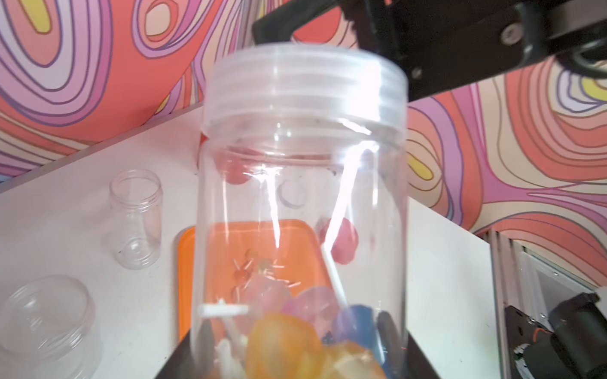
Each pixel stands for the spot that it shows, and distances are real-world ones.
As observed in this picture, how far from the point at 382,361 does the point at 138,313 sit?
13.66 inches

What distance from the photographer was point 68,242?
0.354 meters

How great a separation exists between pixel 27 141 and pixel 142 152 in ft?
0.530

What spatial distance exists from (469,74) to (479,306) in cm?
50.9

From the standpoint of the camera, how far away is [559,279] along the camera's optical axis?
25.80 inches

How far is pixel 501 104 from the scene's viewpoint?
23.10 inches

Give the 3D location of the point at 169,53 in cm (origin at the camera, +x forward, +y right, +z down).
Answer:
(56.1, -27.7, -26.3)

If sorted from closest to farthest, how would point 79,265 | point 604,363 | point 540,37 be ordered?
point 540,37 → point 79,265 → point 604,363

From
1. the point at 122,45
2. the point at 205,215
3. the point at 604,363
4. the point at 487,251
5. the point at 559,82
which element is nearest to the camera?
the point at 205,215

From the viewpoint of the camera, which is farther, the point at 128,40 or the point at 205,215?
the point at 128,40

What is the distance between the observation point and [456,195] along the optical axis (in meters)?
0.711

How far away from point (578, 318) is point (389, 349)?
0.447m

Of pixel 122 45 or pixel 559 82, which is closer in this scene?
pixel 122 45

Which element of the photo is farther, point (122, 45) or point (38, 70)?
point (122, 45)

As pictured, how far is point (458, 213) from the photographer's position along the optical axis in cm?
72.8

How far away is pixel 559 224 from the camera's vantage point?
0.649m

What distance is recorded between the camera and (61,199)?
38.9 centimetres

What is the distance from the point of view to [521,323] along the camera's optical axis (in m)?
0.516

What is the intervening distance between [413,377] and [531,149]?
2.240 feet

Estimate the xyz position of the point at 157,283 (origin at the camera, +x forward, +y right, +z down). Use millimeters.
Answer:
(359, -188, 111)

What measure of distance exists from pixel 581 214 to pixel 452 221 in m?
0.224

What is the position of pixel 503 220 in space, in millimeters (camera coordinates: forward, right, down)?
(692, 443, 63)

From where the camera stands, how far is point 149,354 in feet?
1.004
